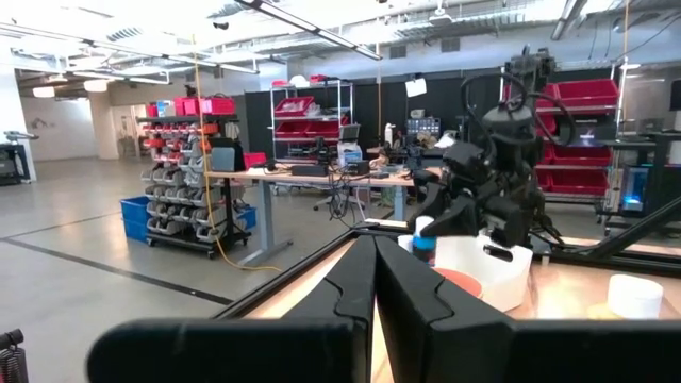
- how to center the jaws on the white cap seen at (634, 293)? left or right, up or down, how much
In meters, please. Just the number. Use signs: + is right and up.
= +0.183, -0.083
- How much does the wrist need to advance for the fingertips to be even with the white cap seen at (634, 293)? In meters, please. Just the number.
= 0.095
